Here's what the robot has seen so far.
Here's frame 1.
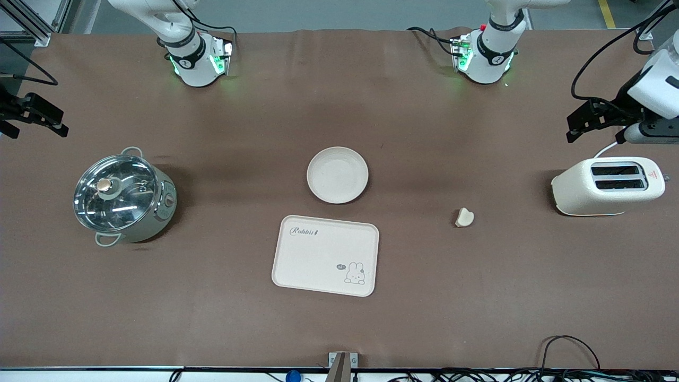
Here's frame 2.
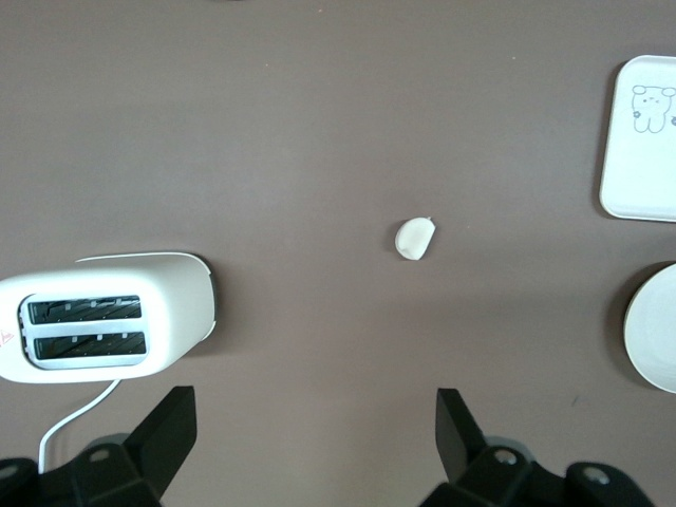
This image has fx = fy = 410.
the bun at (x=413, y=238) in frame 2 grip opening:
2 in
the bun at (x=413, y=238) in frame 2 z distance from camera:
23 in
